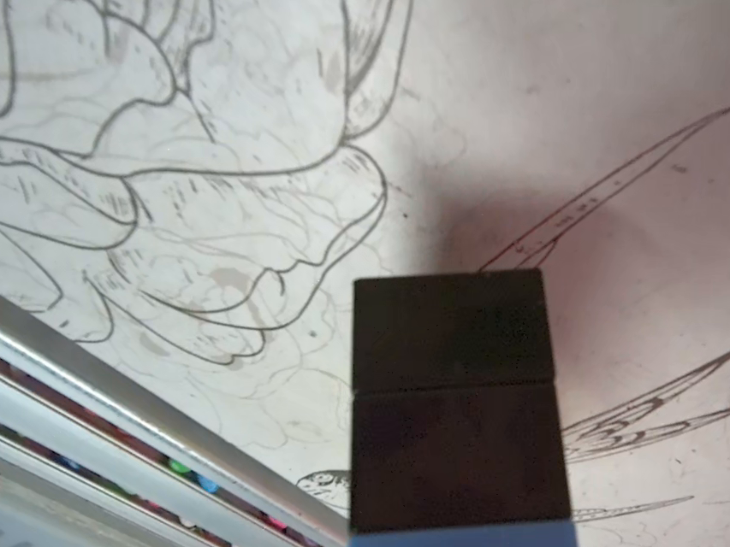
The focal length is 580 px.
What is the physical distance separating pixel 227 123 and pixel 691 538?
196 millimetres

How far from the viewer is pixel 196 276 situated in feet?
0.460

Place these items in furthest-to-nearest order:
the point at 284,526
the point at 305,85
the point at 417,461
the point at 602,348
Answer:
1. the point at 284,526
2. the point at 602,348
3. the point at 305,85
4. the point at 417,461

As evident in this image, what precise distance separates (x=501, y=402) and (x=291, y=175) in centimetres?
6.0

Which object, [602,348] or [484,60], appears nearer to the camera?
[484,60]

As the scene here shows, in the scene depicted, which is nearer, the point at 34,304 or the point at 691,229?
the point at 691,229

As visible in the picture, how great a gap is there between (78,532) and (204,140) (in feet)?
0.573

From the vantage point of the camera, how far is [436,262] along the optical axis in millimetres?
125

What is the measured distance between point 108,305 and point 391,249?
72 millimetres

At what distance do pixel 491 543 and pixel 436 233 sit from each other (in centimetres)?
6.2

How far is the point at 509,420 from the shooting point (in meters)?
0.082

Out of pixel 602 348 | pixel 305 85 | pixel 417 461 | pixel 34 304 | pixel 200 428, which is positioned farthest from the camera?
pixel 200 428

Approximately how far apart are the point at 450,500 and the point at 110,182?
9.0 cm

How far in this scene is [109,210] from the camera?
0.132 meters

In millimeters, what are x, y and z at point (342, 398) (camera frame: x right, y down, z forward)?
(-5, 33, 162)

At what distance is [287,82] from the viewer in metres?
0.106

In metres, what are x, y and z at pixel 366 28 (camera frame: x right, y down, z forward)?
(0.001, -0.036, 0.097)

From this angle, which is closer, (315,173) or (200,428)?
(315,173)

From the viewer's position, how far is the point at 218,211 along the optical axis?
4.99 inches

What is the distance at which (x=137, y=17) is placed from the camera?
104mm

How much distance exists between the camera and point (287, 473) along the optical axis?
193 mm

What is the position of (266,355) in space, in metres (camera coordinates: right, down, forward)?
(-0.024, 0.020, 0.154)

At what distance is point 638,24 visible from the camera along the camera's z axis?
0.088 m
